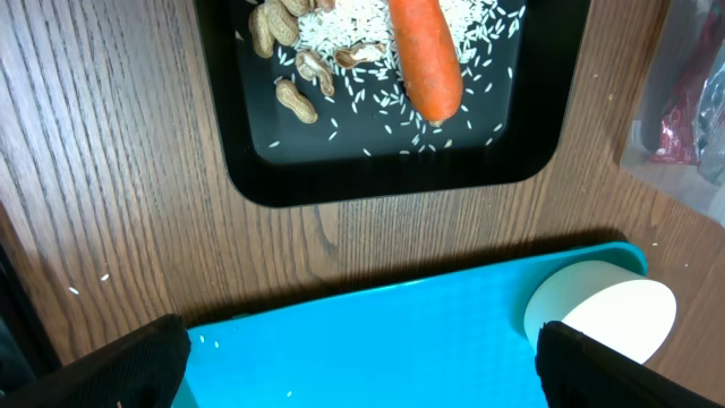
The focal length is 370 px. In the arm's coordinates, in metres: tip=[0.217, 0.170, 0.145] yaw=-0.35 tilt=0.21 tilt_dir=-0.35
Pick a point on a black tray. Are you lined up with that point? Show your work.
Black tray: at (321, 170)
Going straight down, the gripper lands at: (311, 154)
Error right in the image ≈ 0.005 m
Error up in the image ≈ -0.009 m
Image right, in the arm's axes = (cos(yaw), sin(yaw)) = (cos(-0.35), sin(-0.35)) = (0.939, -0.343)
Image up, in the arm's axes = (-sin(yaw), cos(yaw)) = (0.343, 0.939)
Move = error right × image right + error up × image up = 0.005 × (0.939, -0.343) + (-0.009) × (0.343, 0.939) = (0.002, -0.010) m
New position = tip + move = (0.217, 0.170) + (0.002, -0.010) = (0.219, 0.160) m
Distance to move = √(0.002² + (-0.010)²) = 0.010 m
Lined up (within 0.02 m)? 0.010 < 0.02, so yes
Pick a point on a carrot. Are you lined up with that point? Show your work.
Carrot: at (426, 49)
Going straight down, the gripper lands at: (311, 154)
Error right in the image ≈ 0.059 m
Error up in the image ≈ 0.062 m
Image right, in the arm's axes = (cos(yaw), sin(yaw)) = (cos(-0.35), sin(-0.35)) = (0.939, -0.343)
Image up, in the arm's axes = (-sin(yaw), cos(yaw)) = (0.343, 0.939)
Move = error right × image right + error up × image up = 0.059 × (0.939, -0.343) + 0.062 × (0.343, 0.939) = (0.077, 0.038) m
New position = tip + move = (0.217, 0.170) + (0.077, 0.038) = (0.294, 0.208) m
Distance to move = √(0.077² + 0.038²) = 0.086 m
Lined up (within 0.02 m)? 0.086 ≥ 0.02, so no
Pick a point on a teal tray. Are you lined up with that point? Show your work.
Teal tray: at (416, 343)
Going straight down, the gripper lands at: (311, 154)
Error right in the image ≈ 0.081 m
Error up in the image ≈ -0.178 m
Image right, in the arm's axes = (cos(yaw), sin(yaw)) = (cos(-0.35), sin(-0.35)) = (0.939, -0.343)
Image up, in the arm's axes = (-sin(yaw), cos(yaw)) = (0.343, 0.939)
Move = error right × image right + error up × image up = 0.081 × (0.939, -0.343) + (-0.178) × (0.343, 0.939) = (0.015, -0.195) m
New position = tip + move = (0.217, 0.170) + (0.015, -0.195) = (0.232, -0.025) m
Distance to move = √(0.015² + (-0.195)²) = 0.196 m
Lined up (within 0.02 m)? 0.196 ≥ 0.02, so no
